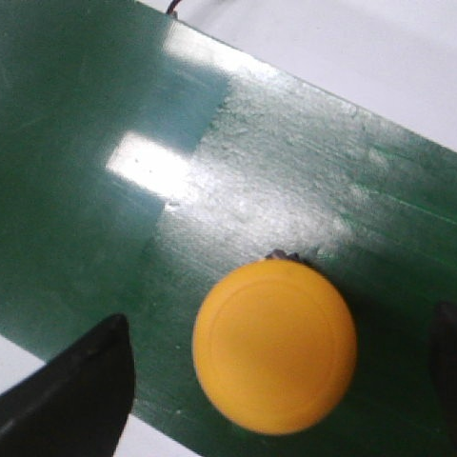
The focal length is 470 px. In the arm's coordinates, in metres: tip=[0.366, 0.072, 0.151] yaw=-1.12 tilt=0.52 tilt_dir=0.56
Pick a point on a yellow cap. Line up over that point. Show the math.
Yellow cap: pixel (275, 347)
Where the gripper would land: (288, 346)
Gap right in the picture ≈ -0.003 m
Gap up in the picture ≈ 0.001 m
Picture right, in the arm's axes = (cos(yaw), sin(yaw)) = (cos(-1.12), sin(-1.12)) = (0.436, -0.900)
Picture up, in the arm's axes = (-sin(yaw), cos(yaw)) = (0.900, 0.436)
Move = gap right * picture right + gap up * picture up = -0.003 * (0.436, -0.900) + 0.001 * (0.900, 0.436) = (0.000, 0.003) m
Goal = tip + move = (0.366, 0.072) + (0.000, 0.003) = (0.366, 0.075) m
Distance to move = sqrt(0.000^2 + 0.003^2) = 0.003 m
Already lined up (within 0.02 m)? 0.003 < 0.02, so yes
